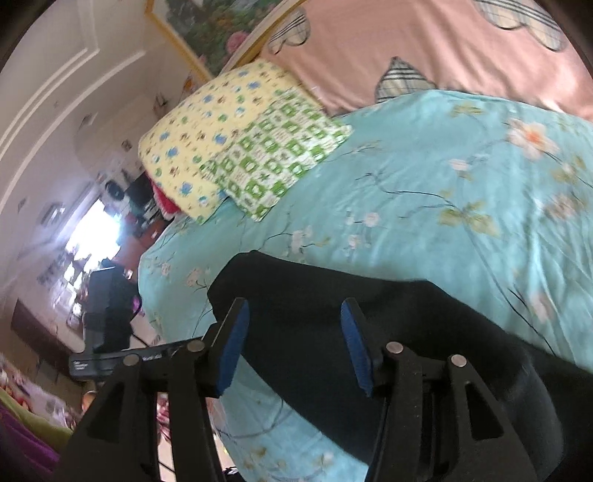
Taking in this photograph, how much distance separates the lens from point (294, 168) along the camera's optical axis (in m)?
0.530

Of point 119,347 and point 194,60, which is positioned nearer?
point 119,347

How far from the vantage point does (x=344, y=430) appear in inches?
5.23

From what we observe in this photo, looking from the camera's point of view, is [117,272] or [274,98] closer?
[117,272]

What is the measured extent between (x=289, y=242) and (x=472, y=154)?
13.65 inches

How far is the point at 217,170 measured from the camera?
21.38 inches

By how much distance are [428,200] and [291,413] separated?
30.6 cm

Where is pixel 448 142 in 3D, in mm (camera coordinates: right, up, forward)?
(269, 176, 301)

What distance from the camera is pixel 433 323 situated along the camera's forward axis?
5.89 inches

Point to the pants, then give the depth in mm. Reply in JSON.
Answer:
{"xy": [297, 274], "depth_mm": 283}

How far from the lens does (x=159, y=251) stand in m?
0.578

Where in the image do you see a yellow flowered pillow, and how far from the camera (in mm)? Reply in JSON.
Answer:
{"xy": [200, 126], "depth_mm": 545}

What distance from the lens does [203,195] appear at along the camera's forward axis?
1.869ft

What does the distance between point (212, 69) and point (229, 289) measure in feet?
4.737

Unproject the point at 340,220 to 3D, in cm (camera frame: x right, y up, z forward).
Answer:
(7.3, 3.6, 35.1)

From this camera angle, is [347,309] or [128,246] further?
[128,246]

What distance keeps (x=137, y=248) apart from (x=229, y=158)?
2.488 m

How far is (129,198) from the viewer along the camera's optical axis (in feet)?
7.584

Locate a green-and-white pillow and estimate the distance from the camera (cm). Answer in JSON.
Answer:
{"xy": [274, 156], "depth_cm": 51.9}

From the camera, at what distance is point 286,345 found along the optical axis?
0.215m
